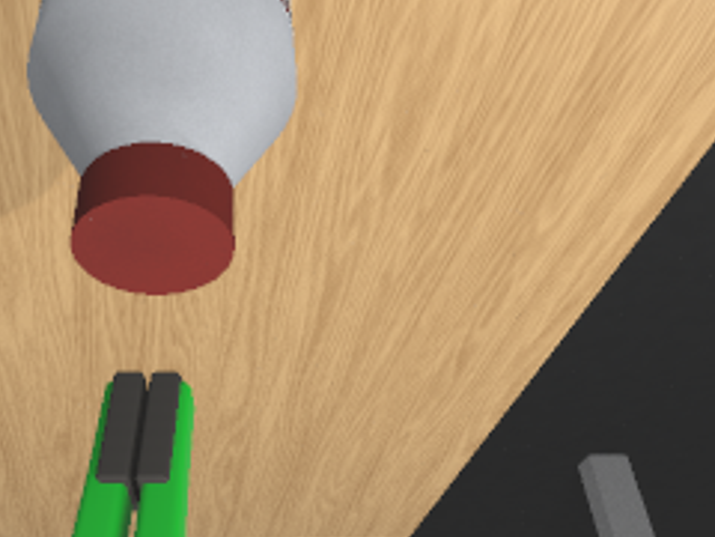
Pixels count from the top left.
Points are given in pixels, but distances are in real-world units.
Q1. So how far is pixel [323, 523] from pixel [31, 16]? Round it. Write numbers in words.
A1. fifty-four centimetres

Q2. Pixel [275, 269] and the bottle at [165, 28]: which is further from the camera?
A2. pixel [275, 269]

Q3. Given pixel [105, 356] and pixel [323, 523], return the one farther from the camera.
A3. pixel [323, 523]

